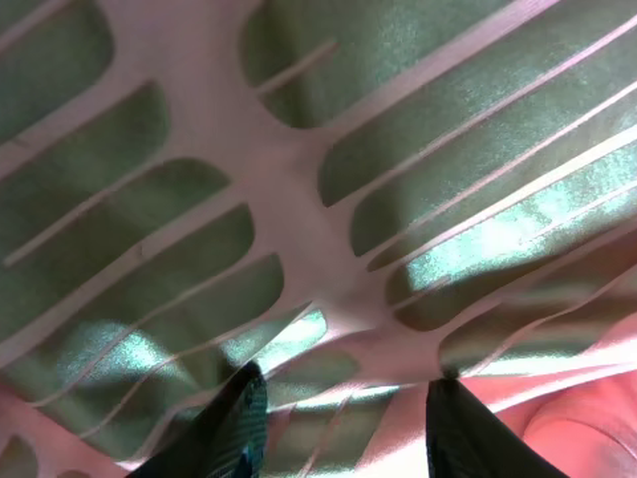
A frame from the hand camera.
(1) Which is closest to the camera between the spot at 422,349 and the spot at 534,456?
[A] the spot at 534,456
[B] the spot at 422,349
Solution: A
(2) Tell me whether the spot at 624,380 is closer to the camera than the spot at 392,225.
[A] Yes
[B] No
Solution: B
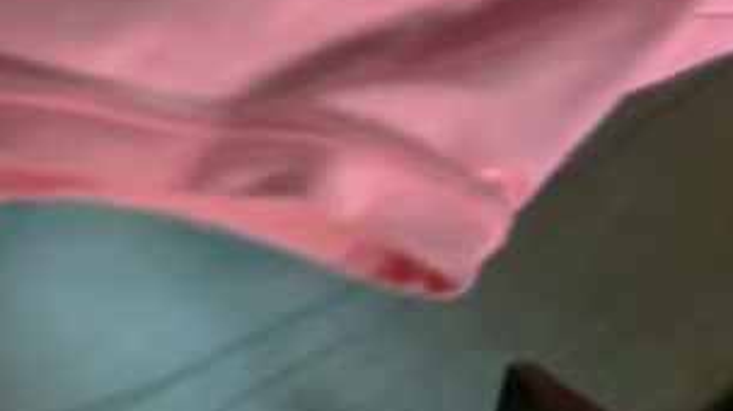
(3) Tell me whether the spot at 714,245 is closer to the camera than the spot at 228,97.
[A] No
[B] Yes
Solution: A
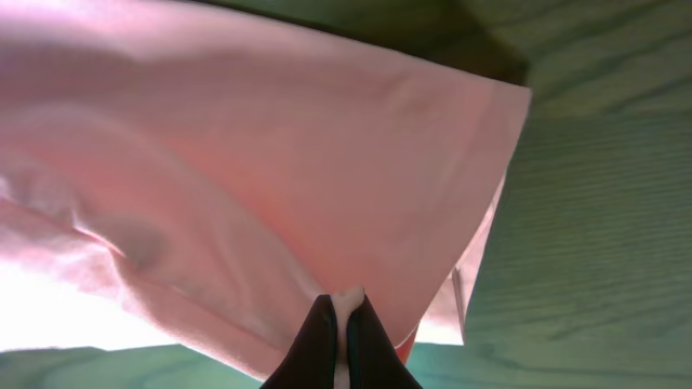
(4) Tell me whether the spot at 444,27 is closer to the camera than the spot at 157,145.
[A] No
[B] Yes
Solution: B
